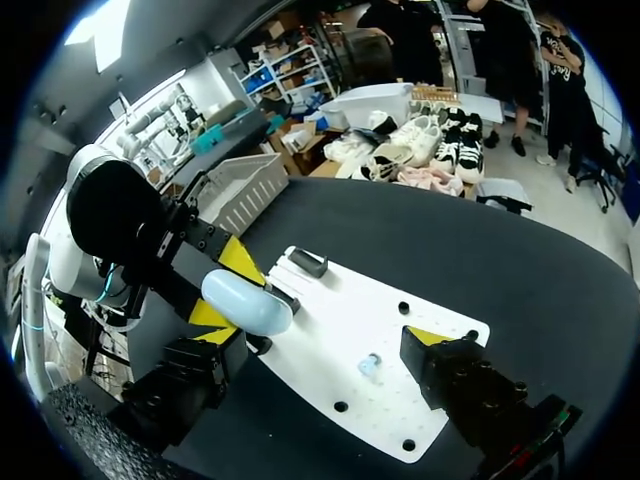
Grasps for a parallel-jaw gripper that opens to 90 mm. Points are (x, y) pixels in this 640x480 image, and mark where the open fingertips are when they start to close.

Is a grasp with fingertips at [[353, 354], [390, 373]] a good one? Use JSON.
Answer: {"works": true}

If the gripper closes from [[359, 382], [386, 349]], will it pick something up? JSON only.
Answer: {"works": true}

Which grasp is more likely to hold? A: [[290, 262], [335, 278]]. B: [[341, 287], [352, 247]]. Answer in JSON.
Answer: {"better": "A", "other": "misses"}

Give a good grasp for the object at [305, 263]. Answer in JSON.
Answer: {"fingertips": [[303, 280], [321, 255]]}

